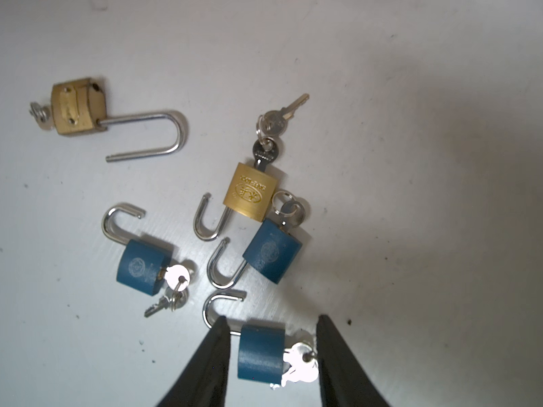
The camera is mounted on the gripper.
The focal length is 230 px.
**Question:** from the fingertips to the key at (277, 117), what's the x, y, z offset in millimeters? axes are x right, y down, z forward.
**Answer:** [3, -94, 39]

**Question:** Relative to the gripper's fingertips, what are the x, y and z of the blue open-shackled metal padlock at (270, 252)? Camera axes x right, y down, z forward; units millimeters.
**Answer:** [0, -23, 28]

